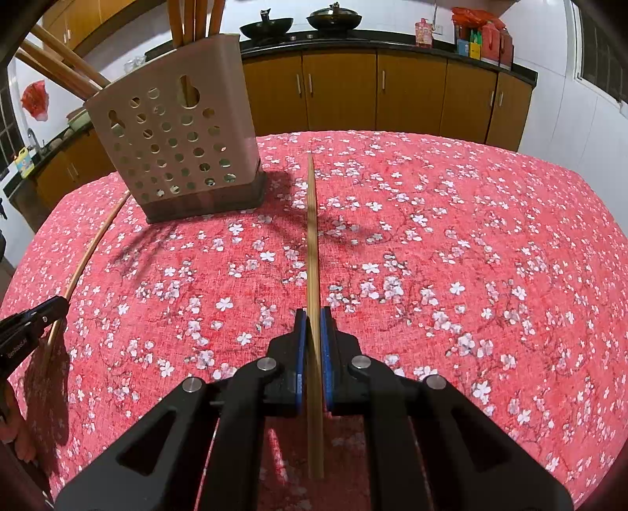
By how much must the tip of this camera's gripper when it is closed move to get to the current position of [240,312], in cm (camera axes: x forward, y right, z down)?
(0.9, -4.5, -0.3)

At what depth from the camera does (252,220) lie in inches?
7.51

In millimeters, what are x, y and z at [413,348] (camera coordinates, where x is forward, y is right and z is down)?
(115, 54, 50)

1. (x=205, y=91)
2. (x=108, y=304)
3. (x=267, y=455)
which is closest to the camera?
(x=267, y=455)

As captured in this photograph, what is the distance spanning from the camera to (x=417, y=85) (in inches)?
38.89

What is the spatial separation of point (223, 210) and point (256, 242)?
55 mm

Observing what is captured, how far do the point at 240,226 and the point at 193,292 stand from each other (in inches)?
2.60

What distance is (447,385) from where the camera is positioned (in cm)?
6.1

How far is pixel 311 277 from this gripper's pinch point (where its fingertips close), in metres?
0.030

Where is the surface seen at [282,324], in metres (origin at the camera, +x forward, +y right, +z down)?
(0.132, -0.017, 0.039)

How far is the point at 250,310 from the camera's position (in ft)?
0.454

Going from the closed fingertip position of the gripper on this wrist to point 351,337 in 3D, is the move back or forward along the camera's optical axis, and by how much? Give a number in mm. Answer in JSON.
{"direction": "back", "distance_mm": 35}

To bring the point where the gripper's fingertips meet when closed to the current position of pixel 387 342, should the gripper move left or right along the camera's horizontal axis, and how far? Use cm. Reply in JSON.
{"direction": "right", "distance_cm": 3.8}

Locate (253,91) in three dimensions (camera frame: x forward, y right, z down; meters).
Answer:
(1.028, -0.311, -0.851)

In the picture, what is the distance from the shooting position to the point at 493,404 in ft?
0.279

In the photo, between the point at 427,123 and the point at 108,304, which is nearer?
the point at 108,304

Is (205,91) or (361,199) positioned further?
(361,199)

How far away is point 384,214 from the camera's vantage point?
0.185 m

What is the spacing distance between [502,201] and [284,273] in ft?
0.753

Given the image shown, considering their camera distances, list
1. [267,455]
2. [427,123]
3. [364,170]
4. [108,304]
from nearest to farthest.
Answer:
1. [267,455]
2. [108,304]
3. [364,170]
4. [427,123]

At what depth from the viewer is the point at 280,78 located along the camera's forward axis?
98.3cm

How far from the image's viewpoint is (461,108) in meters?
1.051

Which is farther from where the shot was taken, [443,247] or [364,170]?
[364,170]

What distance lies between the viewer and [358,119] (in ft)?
3.850

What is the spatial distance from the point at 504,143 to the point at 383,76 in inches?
39.97

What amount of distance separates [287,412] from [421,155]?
0.286 meters

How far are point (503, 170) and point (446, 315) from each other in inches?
9.94
